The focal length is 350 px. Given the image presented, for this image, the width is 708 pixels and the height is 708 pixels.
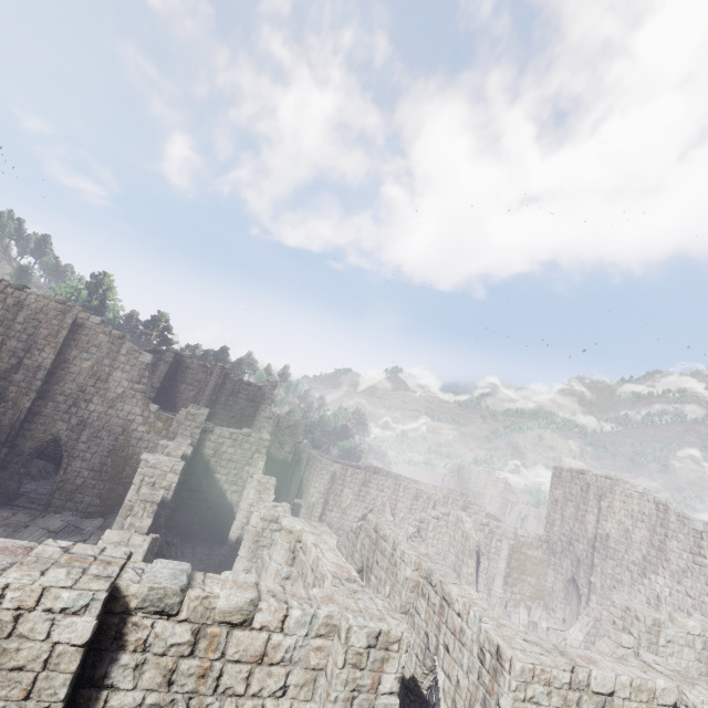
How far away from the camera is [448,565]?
26062mm

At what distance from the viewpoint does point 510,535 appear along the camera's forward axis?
2869 cm

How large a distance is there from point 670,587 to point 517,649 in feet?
74.5

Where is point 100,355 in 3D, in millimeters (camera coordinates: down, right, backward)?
(105, -16114, -22469)

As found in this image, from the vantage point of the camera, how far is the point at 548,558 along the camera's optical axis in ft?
96.3

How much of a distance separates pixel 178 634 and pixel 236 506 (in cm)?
2003

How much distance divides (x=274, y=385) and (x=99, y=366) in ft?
49.8

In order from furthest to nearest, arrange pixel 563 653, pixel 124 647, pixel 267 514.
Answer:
pixel 267 514 → pixel 563 653 → pixel 124 647

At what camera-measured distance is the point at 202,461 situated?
937 inches

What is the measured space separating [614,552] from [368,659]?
90.4ft

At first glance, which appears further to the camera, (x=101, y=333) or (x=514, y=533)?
(x=514, y=533)

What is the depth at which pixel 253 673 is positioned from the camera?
5.72 m

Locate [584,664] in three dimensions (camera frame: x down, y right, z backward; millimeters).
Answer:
(6807, 5060, -7766)

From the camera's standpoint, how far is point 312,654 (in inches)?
238

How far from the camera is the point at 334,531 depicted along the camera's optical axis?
93.9 feet

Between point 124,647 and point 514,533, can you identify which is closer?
point 124,647

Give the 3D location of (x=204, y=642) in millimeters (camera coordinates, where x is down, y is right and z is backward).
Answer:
(4509, -2345, -5539)

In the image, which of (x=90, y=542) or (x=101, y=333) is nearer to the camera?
(x=90, y=542)

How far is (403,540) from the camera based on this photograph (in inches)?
544

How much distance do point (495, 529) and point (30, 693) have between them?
98.7 feet

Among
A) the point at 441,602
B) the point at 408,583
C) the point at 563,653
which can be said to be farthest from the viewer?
the point at 408,583

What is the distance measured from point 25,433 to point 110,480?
535 centimetres

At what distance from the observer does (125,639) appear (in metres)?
5.21
